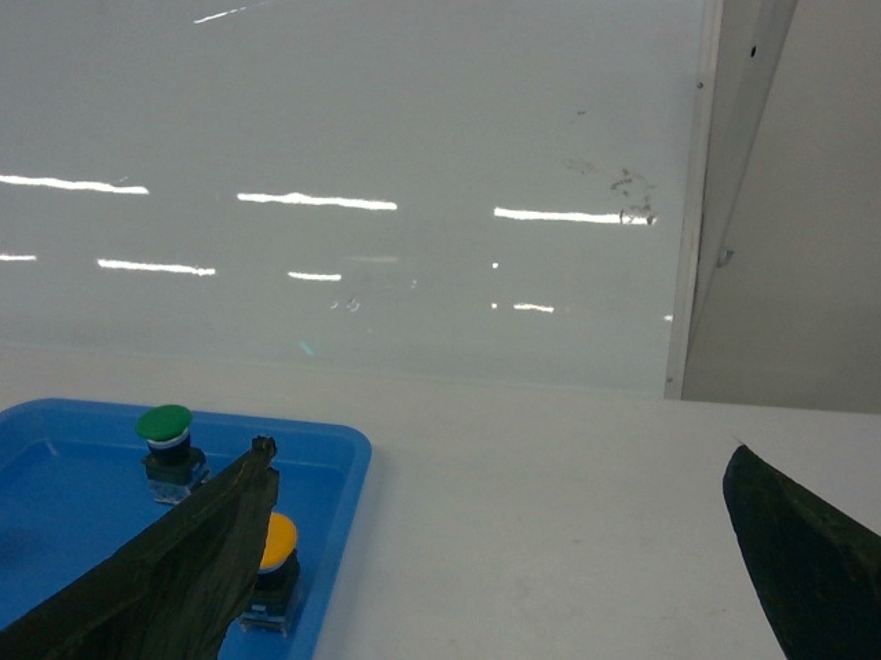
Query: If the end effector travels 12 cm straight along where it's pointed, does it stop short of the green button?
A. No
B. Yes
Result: B.
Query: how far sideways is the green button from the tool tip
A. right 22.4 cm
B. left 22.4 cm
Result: B.
